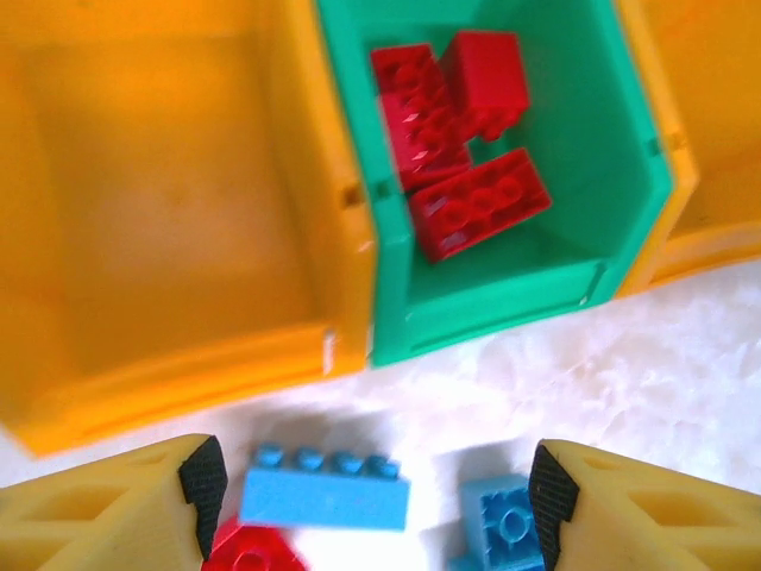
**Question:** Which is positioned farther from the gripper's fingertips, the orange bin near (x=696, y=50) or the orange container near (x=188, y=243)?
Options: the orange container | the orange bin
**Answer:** the orange bin

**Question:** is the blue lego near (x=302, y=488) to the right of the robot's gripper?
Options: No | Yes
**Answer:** No

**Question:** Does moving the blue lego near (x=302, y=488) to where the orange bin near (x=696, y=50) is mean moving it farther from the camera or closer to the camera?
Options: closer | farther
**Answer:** farther

